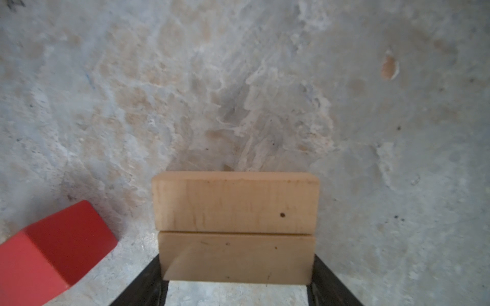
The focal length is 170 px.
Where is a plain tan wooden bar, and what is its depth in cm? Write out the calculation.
Position in the image: (225, 202)
Opposite edges: (153, 200), (317, 203)
Size in the image = sqrt((317 - 153)^2 + (203 - 200)^2) = 164 px
Actual size: about 7.4 cm
Depth = focal length * actual size / size in the image = 170 * 7.4 / 164 = 7.7 cm
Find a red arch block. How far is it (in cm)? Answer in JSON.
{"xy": [51, 253], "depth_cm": 7.1}
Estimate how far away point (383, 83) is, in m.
0.08
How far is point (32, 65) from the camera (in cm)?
8.4
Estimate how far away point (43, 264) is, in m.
0.07
